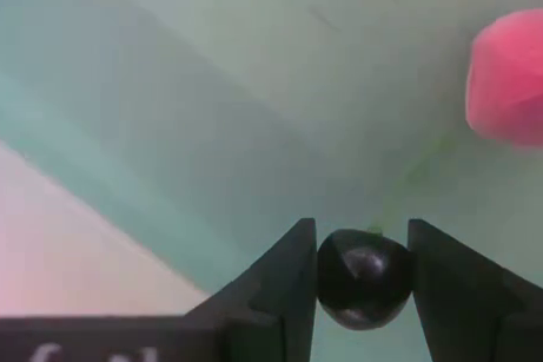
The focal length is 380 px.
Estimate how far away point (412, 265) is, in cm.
9.6
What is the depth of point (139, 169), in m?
0.133
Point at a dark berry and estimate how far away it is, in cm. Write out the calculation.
Position in the image: (361, 277)
Edge pixels: (365, 231), (365, 329)
Size in pixels = 329 − 231 = 98 px
Actual size ≈ 2.5 cm
Distance = focal length × actual size ÷ size in pixels = 380 × 2.5 ÷ 98 = 9.7 cm
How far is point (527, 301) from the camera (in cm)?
6.3
